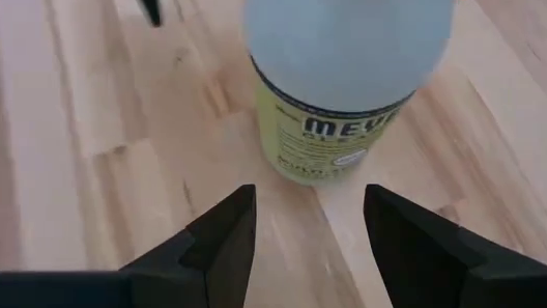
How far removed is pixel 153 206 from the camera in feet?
0.690

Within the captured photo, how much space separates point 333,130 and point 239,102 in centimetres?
12.5

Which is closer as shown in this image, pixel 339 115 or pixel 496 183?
pixel 339 115

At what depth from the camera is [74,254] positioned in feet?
0.665

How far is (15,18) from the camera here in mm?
257

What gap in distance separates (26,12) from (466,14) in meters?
0.340

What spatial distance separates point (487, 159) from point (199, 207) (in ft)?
0.615

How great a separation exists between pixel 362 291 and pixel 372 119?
121 millimetres

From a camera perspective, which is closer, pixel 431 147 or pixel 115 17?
pixel 431 147

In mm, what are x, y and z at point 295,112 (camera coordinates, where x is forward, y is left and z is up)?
(115, -8, 14)

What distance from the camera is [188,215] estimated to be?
0.683 ft

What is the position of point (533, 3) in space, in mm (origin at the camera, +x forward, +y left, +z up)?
(249, -202, 117)

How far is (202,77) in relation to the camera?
0.237 meters

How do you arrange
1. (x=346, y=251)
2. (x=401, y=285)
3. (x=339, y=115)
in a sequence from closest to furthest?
(x=401, y=285) → (x=339, y=115) → (x=346, y=251)

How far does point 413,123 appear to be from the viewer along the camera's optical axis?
8.74 inches

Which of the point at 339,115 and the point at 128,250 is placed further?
the point at 128,250

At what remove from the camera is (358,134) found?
0.404 feet

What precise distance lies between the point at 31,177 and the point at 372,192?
22.0cm

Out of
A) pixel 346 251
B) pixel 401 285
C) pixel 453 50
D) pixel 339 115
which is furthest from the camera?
pixel 453 50

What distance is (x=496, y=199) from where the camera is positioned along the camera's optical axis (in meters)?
0.205

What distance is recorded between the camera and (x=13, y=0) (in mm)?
262

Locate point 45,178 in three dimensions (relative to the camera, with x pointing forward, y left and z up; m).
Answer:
(0.218, 0.147, -0.016)

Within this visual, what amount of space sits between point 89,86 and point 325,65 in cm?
20.2
